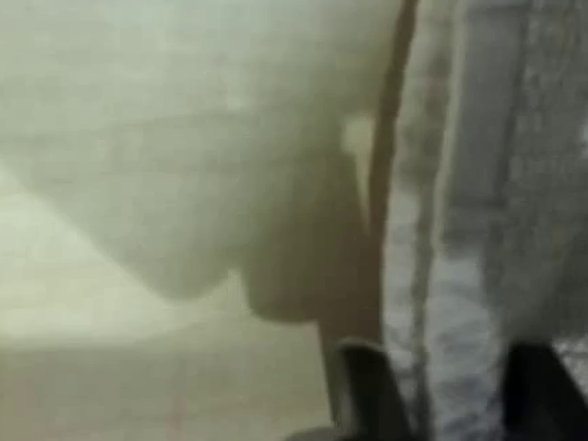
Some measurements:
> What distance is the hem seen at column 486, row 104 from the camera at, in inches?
6.0 inches, roughly.
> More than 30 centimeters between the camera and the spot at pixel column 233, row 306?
No
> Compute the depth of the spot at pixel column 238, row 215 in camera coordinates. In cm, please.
16.3 centimeters or so.
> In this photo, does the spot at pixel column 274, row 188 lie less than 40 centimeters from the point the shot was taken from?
Yes
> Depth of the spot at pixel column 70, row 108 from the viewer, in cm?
Estimated at 15.5 centimeters.
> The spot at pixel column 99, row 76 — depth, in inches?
Somewhere near 6.1 inches.
